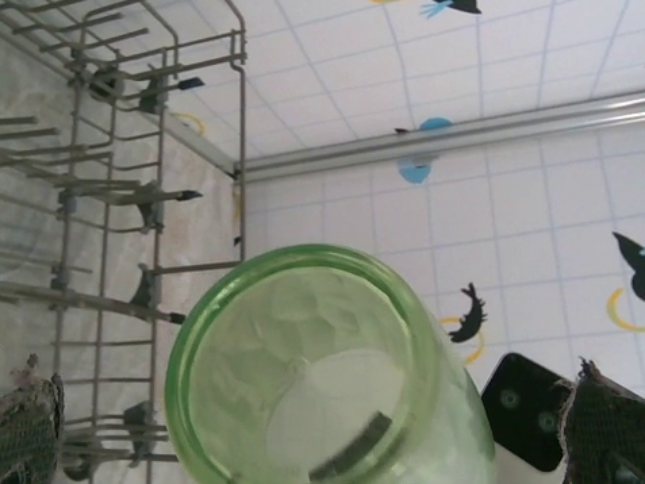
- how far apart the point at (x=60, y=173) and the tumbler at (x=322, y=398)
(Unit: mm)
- Around 390 mm
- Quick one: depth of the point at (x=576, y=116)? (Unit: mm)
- Around 717 mm
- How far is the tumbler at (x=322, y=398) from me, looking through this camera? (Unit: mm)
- Around 109 mm
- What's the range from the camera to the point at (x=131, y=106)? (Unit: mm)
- Around 519 mm
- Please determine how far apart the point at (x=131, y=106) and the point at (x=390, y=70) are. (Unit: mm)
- Around 295 mm
